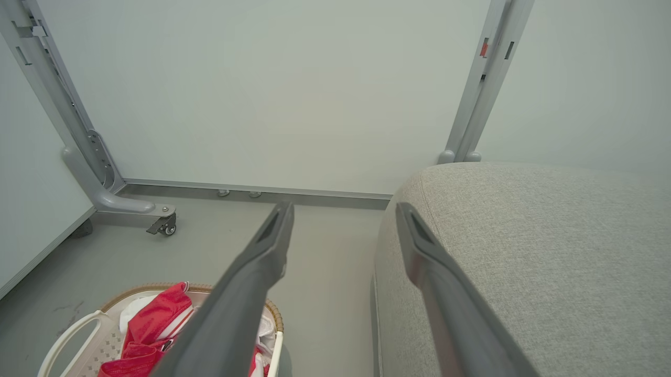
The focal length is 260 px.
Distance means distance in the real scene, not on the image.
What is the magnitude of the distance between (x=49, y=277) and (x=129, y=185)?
31.8 centimetres

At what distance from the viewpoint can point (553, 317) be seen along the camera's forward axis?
0.645 ft

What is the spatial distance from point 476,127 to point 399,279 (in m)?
0.504

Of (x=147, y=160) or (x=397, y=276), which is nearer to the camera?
(x=397, y=276)

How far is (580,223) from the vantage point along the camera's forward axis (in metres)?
0.274

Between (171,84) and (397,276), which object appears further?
(171,84)

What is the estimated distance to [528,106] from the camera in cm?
60.6

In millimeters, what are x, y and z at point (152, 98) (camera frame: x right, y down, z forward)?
(-457, -223, 634)

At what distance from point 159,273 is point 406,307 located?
0.603 m

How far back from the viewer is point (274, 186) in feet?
2.570

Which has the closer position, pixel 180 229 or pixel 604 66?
pixel 604 66

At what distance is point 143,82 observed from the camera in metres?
0.612

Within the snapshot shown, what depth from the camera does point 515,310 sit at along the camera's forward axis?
0.209 m

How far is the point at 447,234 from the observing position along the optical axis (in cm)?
29.6

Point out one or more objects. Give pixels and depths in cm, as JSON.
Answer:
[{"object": "seat", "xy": [524, 236], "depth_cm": 26.6}, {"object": "basket", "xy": [68, 335], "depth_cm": 33.4}]

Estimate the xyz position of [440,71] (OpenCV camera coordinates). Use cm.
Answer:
(24.0, -26.2, 57.7)

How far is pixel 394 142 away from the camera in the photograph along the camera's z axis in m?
0.682

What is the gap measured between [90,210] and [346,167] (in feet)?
2.273
